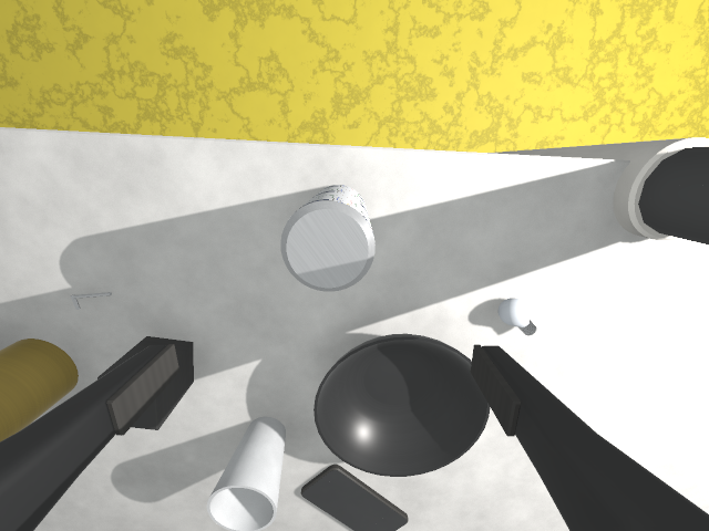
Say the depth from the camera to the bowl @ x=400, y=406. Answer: 36.3 centimeters.
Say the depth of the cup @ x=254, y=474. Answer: 29.8 centimeters.
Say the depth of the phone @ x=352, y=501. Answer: 41.0 centimeters.
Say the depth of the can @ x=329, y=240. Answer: 16.5 centimeters.
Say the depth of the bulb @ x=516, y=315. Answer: 29.9 centimeters.
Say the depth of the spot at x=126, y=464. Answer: 39.9 centimeters.
